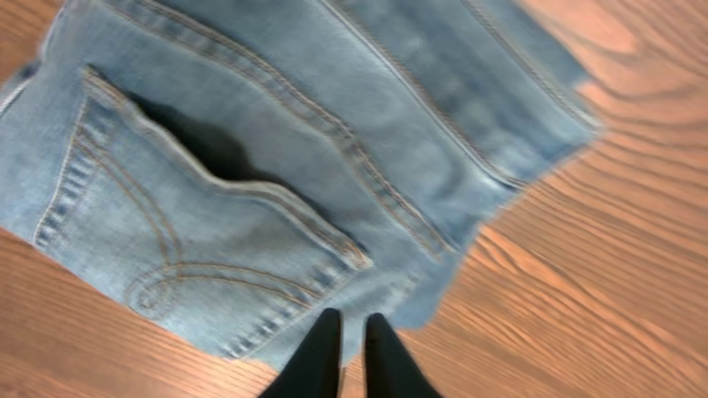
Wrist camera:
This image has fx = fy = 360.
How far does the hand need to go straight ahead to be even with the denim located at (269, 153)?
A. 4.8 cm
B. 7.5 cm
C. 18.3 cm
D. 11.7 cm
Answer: D.
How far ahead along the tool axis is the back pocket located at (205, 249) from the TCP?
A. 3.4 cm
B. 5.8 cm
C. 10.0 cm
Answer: C.
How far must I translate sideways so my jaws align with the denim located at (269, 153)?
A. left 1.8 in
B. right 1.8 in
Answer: A.
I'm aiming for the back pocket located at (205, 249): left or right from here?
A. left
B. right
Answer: A.
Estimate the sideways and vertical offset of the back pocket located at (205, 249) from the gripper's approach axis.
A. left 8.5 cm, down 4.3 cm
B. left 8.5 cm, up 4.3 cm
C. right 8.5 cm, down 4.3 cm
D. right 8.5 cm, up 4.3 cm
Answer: A.
